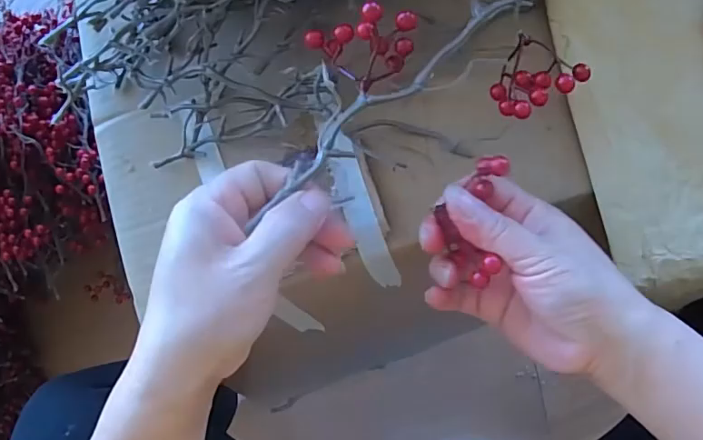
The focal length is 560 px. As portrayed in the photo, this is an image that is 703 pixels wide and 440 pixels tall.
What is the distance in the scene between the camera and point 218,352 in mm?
248

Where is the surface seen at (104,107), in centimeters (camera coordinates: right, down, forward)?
(-18.2, -8.4, 37.7)

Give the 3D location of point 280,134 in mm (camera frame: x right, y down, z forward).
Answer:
(-47, -56, 362)

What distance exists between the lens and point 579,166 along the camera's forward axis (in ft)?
1.121

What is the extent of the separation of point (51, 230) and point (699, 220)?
0.719m

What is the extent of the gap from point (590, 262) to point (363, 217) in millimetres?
145

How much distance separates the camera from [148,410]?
0.241m

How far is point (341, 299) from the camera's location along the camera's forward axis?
20.75 inches

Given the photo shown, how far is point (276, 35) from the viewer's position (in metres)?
0.340

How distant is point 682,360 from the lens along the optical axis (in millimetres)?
256

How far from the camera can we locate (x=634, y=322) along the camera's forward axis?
25.9 cm

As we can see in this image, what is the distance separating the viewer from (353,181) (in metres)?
0.355

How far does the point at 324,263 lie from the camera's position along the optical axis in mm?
292

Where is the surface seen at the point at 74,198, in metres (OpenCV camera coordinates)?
(-0.352, -0.031, 0.647)
